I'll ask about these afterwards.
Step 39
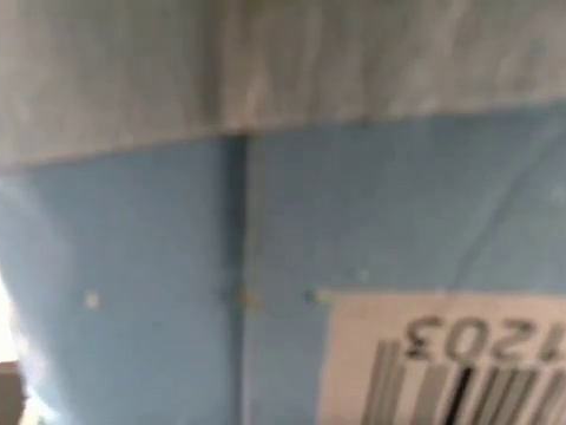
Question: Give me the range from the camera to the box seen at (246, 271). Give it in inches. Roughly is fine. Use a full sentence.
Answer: The range from the camera to the box seen at (246, 271) is 2in.

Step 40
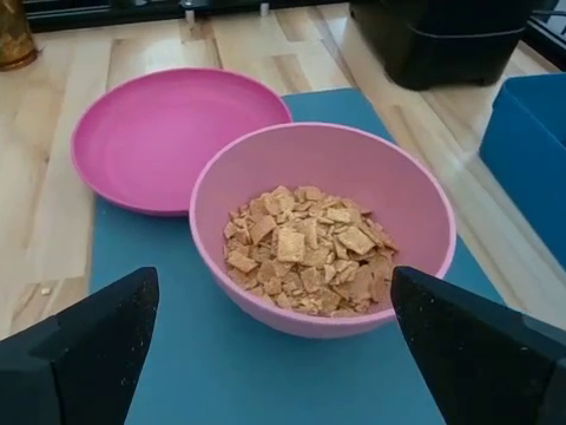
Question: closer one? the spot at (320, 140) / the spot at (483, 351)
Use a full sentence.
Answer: Out of the spot at (320, 140) and the spot at (483, 351), closest to the camera is the spot at (483, 351).

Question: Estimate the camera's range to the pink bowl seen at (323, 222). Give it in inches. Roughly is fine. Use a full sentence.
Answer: The distance between the lens and the pink bowl seen at (323, 222) is 10in.

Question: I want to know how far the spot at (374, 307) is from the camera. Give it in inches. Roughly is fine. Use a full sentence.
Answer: The spot at (374, 307) is at a depth of 10in.

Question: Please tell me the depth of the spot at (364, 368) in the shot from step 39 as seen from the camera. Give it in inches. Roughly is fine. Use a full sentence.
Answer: The distance between the lens and the spot at (364, 368) in the shot from step 39 is 2in.

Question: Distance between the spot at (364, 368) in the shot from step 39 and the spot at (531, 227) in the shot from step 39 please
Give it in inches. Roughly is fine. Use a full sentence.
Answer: The estimated distance from the spot at (531, 227) in the shot from step 39 to the spot at (364, 368) in the shot from step 39 is 1in.

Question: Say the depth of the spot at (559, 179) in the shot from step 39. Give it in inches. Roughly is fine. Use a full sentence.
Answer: Relative to the camera, the spot at (559, 179) in the shot from step 39 sits at a depth of 2in.

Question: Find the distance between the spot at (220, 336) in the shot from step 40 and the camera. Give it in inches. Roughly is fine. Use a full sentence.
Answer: From the lens, the spot at (220, 336) in the shot from step 40 is about 10in away.

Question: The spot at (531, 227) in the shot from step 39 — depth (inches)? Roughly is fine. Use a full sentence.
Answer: Measured from the camera, the spot at (531, 227) in the shot from step 39 is 2in away.

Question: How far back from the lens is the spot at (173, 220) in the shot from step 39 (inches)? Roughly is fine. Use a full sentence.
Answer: Looking through the camera, the spot at (173, 220) in the shot from step 39 is about 2in away.

